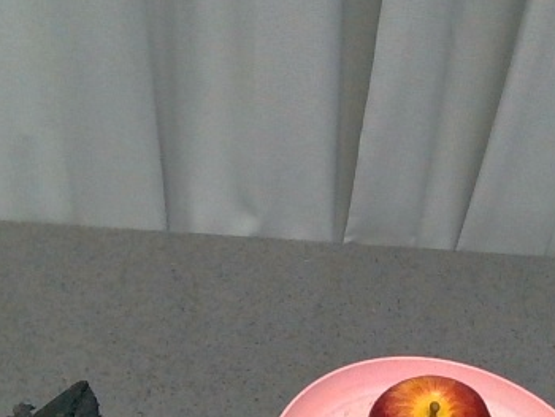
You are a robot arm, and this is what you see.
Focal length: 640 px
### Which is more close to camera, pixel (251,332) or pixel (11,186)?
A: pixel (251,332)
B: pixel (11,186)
A

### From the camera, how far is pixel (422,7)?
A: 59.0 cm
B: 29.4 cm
A

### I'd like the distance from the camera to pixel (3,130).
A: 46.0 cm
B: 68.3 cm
B

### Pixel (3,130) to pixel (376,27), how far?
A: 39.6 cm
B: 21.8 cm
A

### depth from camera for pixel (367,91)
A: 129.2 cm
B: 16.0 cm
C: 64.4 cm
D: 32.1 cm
C

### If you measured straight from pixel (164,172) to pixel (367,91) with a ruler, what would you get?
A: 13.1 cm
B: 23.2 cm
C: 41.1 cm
B

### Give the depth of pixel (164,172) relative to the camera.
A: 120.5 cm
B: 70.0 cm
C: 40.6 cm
B

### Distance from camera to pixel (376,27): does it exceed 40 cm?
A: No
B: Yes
B

